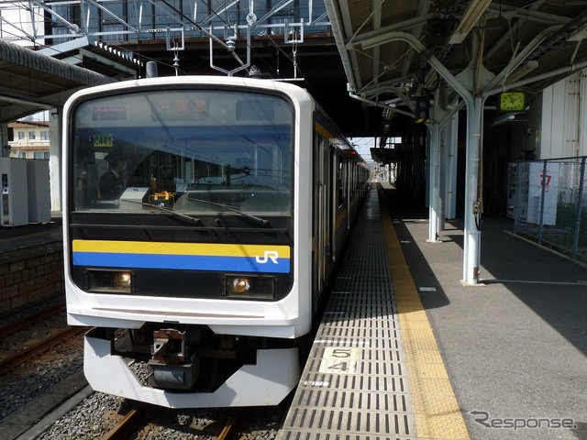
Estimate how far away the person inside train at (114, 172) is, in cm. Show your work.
Opposite edges: (115, 150), (110, 200)
Actual size ~ 39.9 cm
Size in pixels = sqrt((115 - 110)**2 + (200 - 150)**2) = 50 px
Focal length ~ 530 px
Distance = focal length * actual size / size in pixels = 530 * 39.9 / 50 = 422.9 cm
